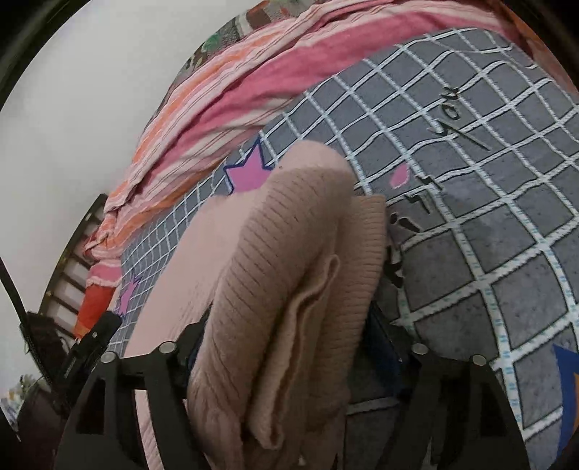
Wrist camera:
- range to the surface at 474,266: 7.8 centimeters
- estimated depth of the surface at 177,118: 30.8 centimeters
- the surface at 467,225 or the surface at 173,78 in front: the surface at 467,225
